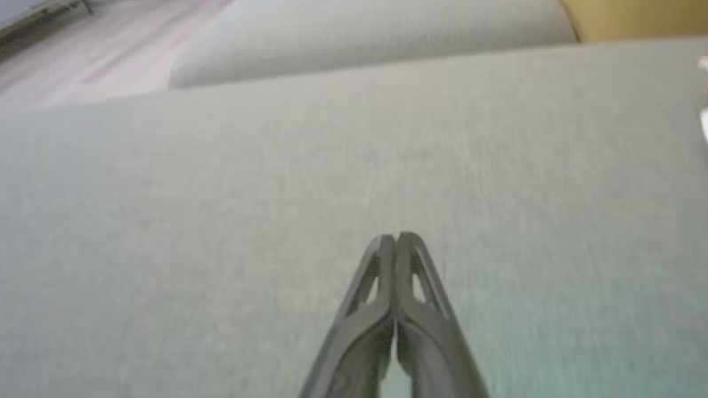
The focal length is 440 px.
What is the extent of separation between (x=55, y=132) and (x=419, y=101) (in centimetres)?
30.4

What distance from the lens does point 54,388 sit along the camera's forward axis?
0.170m

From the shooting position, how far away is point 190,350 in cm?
16.9

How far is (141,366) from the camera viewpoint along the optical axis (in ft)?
0.553

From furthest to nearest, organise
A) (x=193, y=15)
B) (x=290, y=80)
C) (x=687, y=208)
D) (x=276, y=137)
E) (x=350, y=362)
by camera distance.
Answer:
(x=193, y=15) > (x=290, y=80) > (x=276, y=137) > (x=687, y=208) > (x=350, y=362)

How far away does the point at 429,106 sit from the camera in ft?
0.914

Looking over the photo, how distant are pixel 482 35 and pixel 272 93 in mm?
291

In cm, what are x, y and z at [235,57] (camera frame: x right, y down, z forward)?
(-15.2, -18.3, 58.7)

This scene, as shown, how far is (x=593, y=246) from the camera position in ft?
0.539

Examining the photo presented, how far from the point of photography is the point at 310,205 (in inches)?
8.60

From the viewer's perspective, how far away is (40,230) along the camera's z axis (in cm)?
25.4

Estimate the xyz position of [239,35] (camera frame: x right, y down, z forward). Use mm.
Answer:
(-152, -219, 608)

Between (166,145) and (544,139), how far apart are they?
0.786 feet

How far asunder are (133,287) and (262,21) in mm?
501

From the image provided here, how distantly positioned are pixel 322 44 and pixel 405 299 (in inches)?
20.71

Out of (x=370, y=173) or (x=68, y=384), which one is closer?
(x=68, y=384)

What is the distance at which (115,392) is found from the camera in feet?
0.533

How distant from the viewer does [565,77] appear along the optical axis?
28.0 cm

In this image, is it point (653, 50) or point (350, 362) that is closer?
point (350, 362)

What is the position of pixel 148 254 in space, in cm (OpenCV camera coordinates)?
(-9.7, 2.6, 21.5)

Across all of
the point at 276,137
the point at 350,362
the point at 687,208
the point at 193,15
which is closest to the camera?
the point at 350,362

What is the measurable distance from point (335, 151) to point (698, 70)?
23.6 cm
